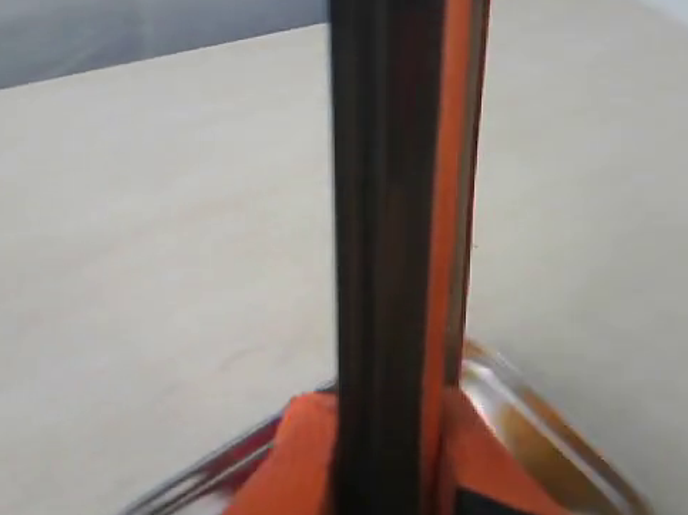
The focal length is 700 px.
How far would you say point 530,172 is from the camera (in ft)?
1.943

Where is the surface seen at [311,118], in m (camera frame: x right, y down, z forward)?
(-0.027, -0.113, 0.574)

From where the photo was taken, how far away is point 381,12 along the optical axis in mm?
64

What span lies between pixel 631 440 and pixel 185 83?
417 mm

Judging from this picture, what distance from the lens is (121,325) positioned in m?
0.401

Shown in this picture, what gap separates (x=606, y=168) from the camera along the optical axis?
62.1 centimetres

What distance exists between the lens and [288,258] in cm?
46.2

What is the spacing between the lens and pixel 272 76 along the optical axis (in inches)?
23.75

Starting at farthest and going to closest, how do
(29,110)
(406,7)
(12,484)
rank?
(29,110) > (12,484) > (406,7)

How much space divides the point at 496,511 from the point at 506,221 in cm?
47.7

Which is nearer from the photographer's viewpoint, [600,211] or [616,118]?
[600,211]

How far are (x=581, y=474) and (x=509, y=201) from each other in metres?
0.270

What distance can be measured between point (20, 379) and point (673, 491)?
360 mm

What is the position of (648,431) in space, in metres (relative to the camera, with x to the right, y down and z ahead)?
(0.186, 0.106, 0.422)

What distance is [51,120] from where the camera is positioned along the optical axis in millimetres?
505

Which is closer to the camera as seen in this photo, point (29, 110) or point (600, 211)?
point (29, 110)

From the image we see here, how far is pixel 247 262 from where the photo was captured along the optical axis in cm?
45.1

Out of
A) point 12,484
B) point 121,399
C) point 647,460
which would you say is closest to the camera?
point 12,484

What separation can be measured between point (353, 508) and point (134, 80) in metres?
0.522

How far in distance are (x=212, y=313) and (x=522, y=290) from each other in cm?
21.4

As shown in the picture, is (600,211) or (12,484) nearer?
(12,484)

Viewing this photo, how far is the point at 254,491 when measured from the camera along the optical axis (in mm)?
85

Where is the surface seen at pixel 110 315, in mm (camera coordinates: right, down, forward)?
(-131, 32, 404)
